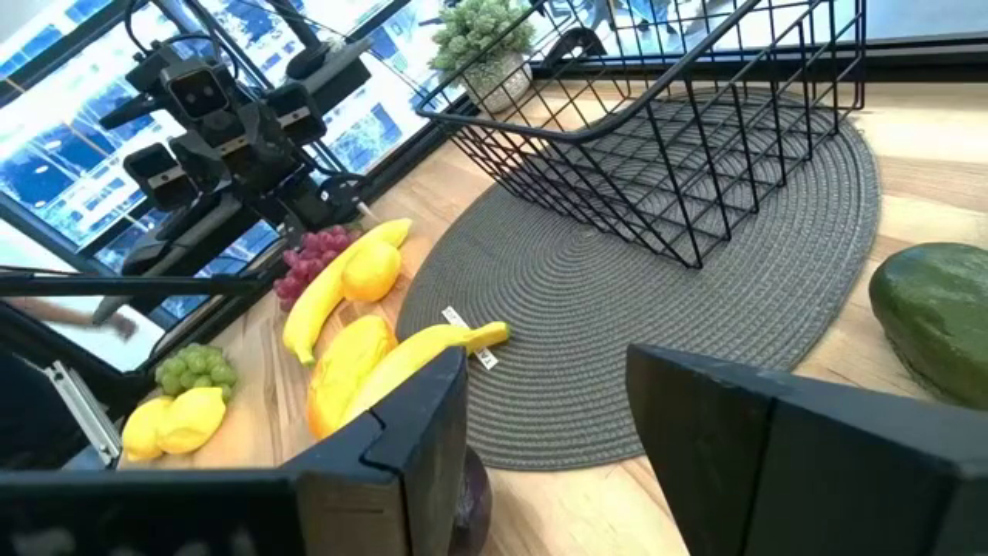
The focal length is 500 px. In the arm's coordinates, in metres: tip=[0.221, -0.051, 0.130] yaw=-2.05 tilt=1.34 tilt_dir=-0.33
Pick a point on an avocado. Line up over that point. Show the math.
Avocado: pixel (928, 288)
Going straight down, the gripper lands: below the picture
Gap right in the picture ≈ 0.107 m
Gap up in the picture ≈ 0.067 m
Picture right, in the arm's axes = (cos(yaw), sin(yaw)) = (cos(-2.05), sin(-2.05)) = (-0.461, -0.887)
Picture up, in the arm's axes = (-sin(yaw), cos(yaw)) = (0.887, -0.461)
Move = gap right * picture right + gap up * picture up = 0.107 * (-0.461, -0.887) + 0.067 * (0.887, -0.461) = (0.010, -0.126) m
Target = tip + move = (0.221, -0.051) + (0.010, -0.126) = (0.231, -0.177) m
Length of the move = sqrt(0.010^2 + (-0.126)^2) = 0.126 m
Lined up already (within 0.02 m)? 0.126 >= 0.02, so no
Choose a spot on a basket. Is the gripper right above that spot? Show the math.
Basket: pixel (646, 169)
Going straight down, the gripper lands: below the picture
Gap right in the picture ≈ 0.042 m
Gap up in the picture ≈ 0.312 m
Picture right, in the arm's axes = (cos(yaw), sin(yaw)) = (cos(-2.05), sin(-2.05)) = (-0.461, -0.887)
Picture up, in the arm's axes = (-sin(yaw), cos(yaw)) = (0.887, -0.461)
Move = gap right * picture right + gap up * picture up = 0.042 * (-0.461, -0.887) + 0.312 * (0.887, -0.461) = (0.257, -0.181) m
Target = tip + move = (0.221, -0.051) + (0.257, -0.181) = (0.478, -0.232) m
Length of the move = sqrt(0.257^2 + (-0.181)^2) = 0.314 m
Lined up (within 0.02 m)? 0.314 >= 0.02, so no
